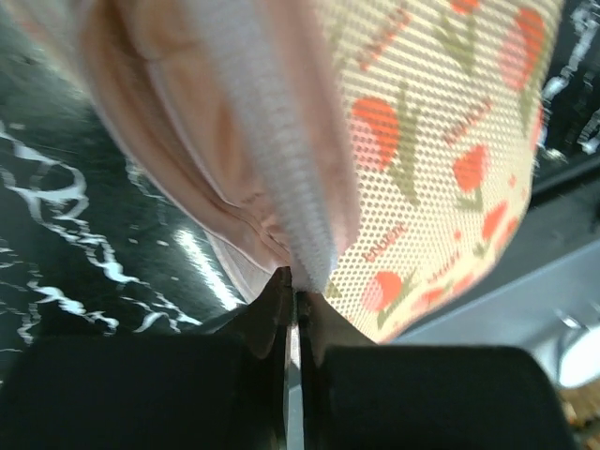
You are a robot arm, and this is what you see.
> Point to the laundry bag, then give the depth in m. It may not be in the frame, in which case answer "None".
(441, 141), 0.143 metres
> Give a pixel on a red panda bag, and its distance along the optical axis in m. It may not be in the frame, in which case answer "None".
None
